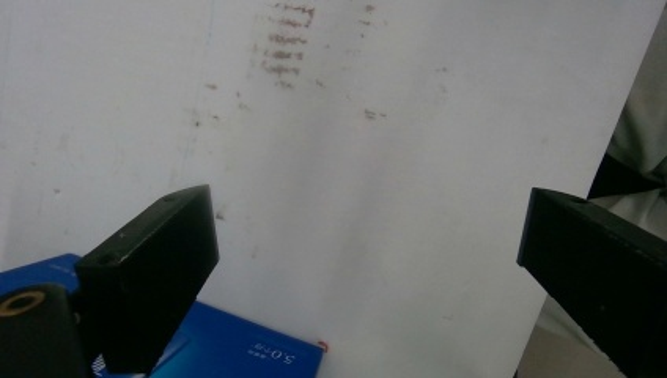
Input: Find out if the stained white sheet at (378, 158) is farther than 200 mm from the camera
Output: yes
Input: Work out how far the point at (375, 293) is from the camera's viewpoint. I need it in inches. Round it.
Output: 10 in
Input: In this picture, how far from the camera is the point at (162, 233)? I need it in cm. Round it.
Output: 7 cm
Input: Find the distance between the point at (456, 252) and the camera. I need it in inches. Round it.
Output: 10 in
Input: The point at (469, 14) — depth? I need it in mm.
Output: 234 mm
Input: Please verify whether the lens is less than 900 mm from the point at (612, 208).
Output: yes
